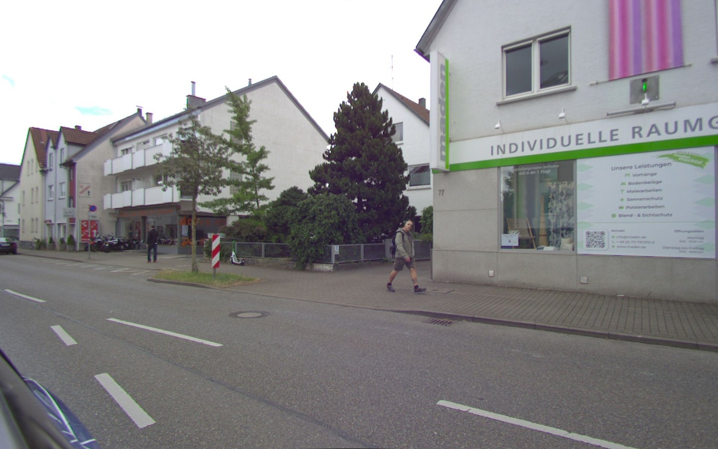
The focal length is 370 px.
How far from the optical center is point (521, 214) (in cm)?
1054

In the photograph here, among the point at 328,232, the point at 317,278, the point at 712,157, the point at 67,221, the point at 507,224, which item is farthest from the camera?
the point at 67,221

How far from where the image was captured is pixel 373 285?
10365 millimetres

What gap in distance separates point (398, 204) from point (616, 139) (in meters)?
8.73

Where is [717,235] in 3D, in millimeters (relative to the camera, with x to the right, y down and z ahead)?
(7056, 241, 7228)

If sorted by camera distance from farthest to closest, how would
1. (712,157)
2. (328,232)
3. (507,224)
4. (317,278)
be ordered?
1. (328,232)
2. (317,278)
3. (507,224)
4. (712,157)

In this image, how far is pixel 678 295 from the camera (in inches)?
296

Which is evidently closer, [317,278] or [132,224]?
[317,278]

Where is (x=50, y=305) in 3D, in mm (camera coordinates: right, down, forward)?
(-6356, 1679, 7821)

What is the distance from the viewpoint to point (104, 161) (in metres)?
32.2

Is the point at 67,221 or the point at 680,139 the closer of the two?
the point at 680,139

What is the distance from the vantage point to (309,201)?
1461cm

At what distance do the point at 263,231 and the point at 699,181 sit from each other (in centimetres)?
1638

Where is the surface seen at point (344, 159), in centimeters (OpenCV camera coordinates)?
(-37, -264, 1582)

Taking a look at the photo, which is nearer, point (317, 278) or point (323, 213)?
point (317, 278)

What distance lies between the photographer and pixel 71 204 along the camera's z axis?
32199 millimetres

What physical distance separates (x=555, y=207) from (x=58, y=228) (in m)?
40.1

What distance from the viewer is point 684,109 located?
7521 mm

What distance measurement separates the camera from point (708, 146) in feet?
24.0

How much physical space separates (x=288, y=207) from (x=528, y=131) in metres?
9.33

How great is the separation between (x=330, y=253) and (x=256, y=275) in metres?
3.02

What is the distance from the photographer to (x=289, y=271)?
46.0 feet

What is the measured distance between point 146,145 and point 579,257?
30940 millimetres
